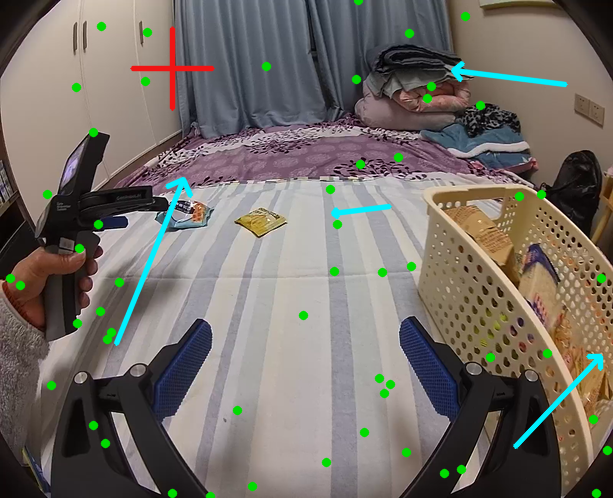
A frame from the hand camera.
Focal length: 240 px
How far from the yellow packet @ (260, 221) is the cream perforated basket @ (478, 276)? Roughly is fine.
293 mm.
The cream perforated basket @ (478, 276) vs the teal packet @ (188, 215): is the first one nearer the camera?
Yep.
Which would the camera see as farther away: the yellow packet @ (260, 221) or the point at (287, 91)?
The point at (287, 91).
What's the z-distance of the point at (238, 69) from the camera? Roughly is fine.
1106 mm.
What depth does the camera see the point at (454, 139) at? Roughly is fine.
918 mm.
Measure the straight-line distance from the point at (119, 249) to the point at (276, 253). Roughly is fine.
337 mm.
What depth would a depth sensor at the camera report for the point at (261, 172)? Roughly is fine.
758 mm.
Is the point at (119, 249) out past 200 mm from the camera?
Yep.
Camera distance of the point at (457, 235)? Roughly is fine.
134 mm.
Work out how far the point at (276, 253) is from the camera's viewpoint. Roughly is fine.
296 mm.
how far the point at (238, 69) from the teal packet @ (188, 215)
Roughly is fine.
1301 mm.
